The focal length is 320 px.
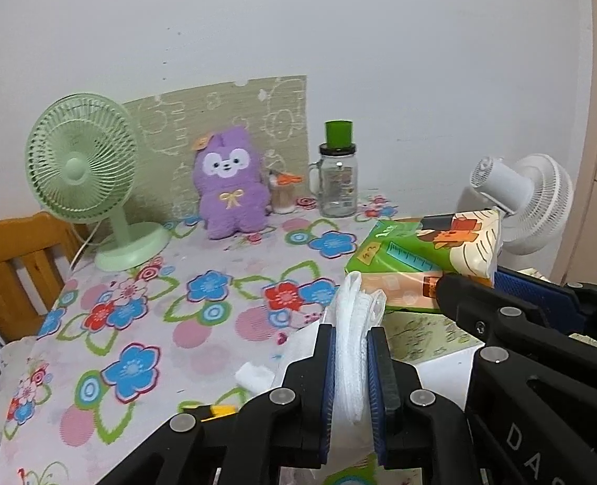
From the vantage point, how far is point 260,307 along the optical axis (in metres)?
0.424

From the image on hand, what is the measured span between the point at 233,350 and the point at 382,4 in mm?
746

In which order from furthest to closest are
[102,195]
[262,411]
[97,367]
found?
[102,195]
[97,367]
[262,411]

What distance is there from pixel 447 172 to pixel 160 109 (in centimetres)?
74.4

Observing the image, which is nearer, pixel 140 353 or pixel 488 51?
pixel 140 353

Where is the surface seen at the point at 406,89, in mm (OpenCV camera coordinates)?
(247, -373, 685)

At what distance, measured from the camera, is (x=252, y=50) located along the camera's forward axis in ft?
1.923

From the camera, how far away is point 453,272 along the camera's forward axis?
12.2cm

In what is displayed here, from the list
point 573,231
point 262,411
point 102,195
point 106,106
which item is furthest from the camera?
point 573,231

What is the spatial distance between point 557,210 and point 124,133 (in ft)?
2.918

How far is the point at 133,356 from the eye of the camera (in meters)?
0.356

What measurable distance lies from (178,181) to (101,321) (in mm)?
369

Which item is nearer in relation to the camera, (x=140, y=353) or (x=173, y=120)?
(x=140, y=353)

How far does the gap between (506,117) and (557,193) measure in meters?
0.322

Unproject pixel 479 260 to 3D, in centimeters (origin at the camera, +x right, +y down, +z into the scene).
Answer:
(7.1, 0.7, 11.3)

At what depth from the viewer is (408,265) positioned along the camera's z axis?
0.443ft

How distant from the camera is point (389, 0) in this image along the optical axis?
0.568 meters

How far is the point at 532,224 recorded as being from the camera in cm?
62.9

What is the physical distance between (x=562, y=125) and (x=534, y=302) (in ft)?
3.865

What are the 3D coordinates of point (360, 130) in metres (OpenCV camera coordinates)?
(0.140, -0.264, 0.717)

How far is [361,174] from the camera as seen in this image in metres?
0.769

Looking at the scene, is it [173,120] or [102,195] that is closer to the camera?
[102,195]

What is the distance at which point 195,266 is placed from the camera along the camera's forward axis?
1.738 feet
